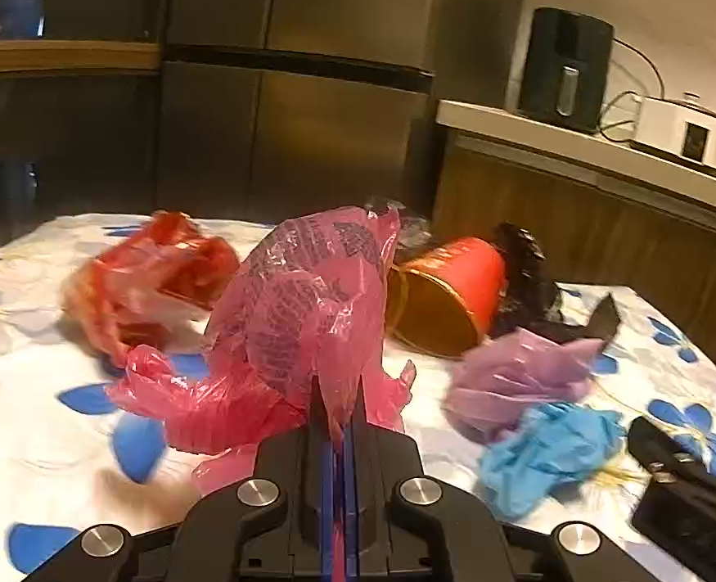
Report the depth value at the spot at pixel (x=423, y=551). Use cm. A rough figure will do.
Answer:
7 cm
Report the depth value at the spot at pixel (x=243, y=522). Use cm. A rough figure will do.
Answer:
7 cm
Report the depth value at the spot at pixel (x=512, y=408). Use cm. A rough figure will do.
Answer:
25 cm
Report the depth value at the spot at pixel (x=571, y=141). Use cm. A rough figure will do.
Answer:
86 cm
Report the depth value at the spot at pixel (x=193, y=209). Use cm. A rough figure will do.
Answer:
121 cm
Report the depth value at the spot at pixel (x=246, y=457). Use cm. A rough figure will do.
Answer:
13 cm
What is the distance between the camera and the spot at pixel (x=452, y=519) in cm? A rough figure will do.
Answer:
7 cm
Judging from the image, how far is the spot at pixel (x=193, y=209) from the spot at pixel (x=571, y=141) in cm? A rough figure will do.
Answer:
89 cm
